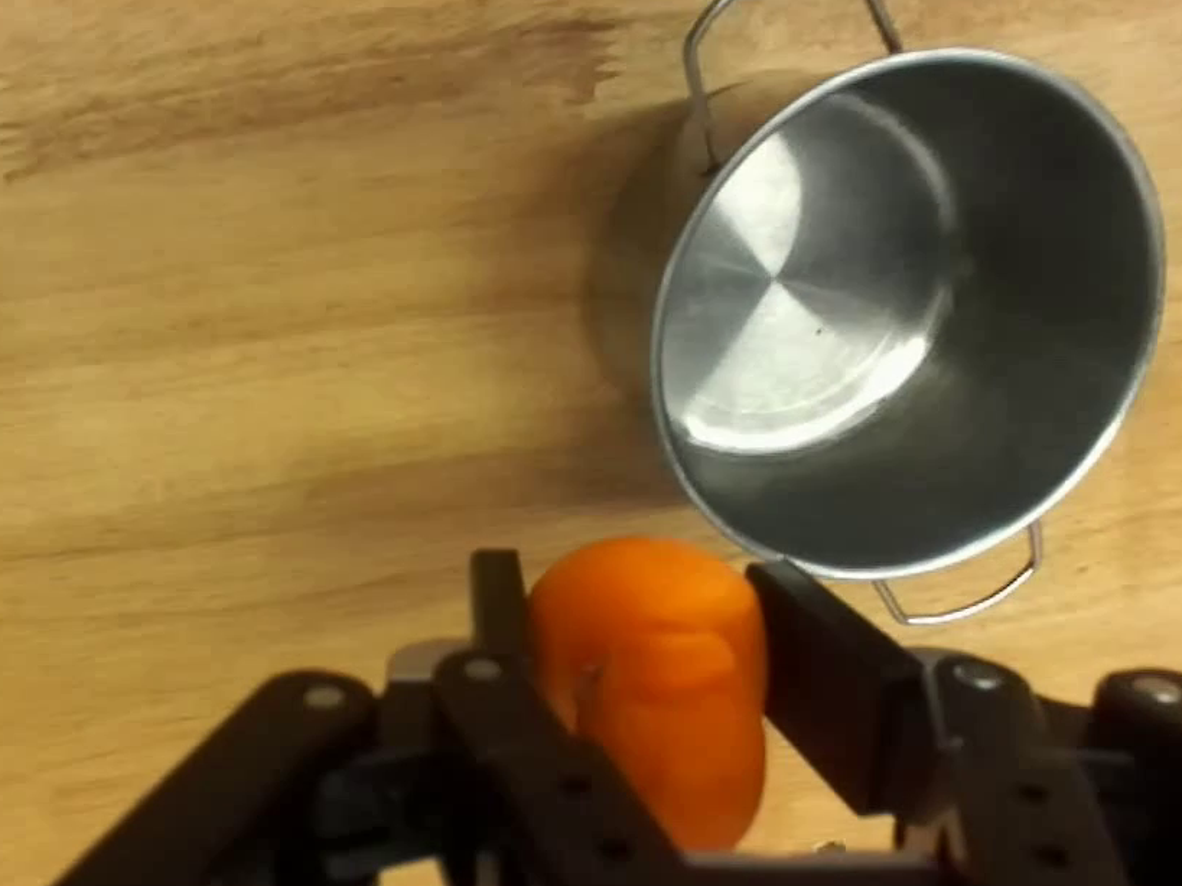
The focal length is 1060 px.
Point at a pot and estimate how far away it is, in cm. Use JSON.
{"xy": [881, 270], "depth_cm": 25.1}
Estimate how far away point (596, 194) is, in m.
0.243
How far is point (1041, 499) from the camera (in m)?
0.216
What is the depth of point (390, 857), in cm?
12.0
